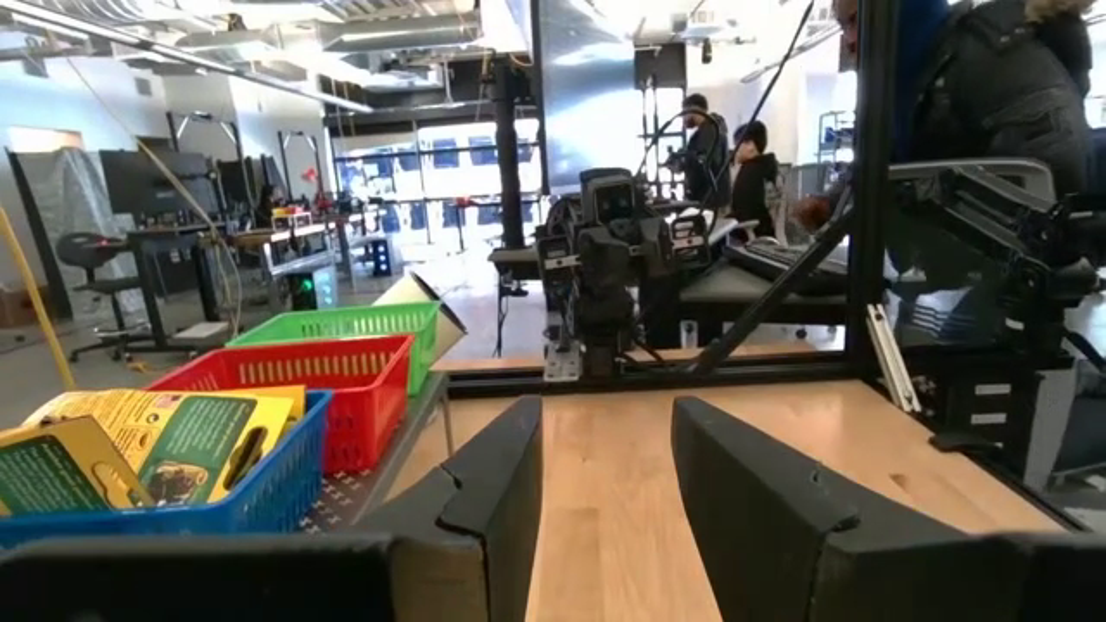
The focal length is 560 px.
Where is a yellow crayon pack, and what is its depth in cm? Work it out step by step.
Location: (66, 474)
Endpoints: (71, 419), (77, 511)
Size in the image = sqrt((77 - 71)^2 + (511 - 419)^2) = 92 px
Physical size: about 3.7 cm
Distance from the camera = focal length * physical size / size in the image = 560 * 3.7 / 92 = 22.5 cm
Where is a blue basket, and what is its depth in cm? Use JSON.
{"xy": [266, 503], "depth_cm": 24.5}
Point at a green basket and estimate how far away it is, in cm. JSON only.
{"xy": [382, 320], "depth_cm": 51.0}
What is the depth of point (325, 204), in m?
4.80
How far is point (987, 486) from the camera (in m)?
0.51
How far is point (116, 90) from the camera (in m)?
4.75
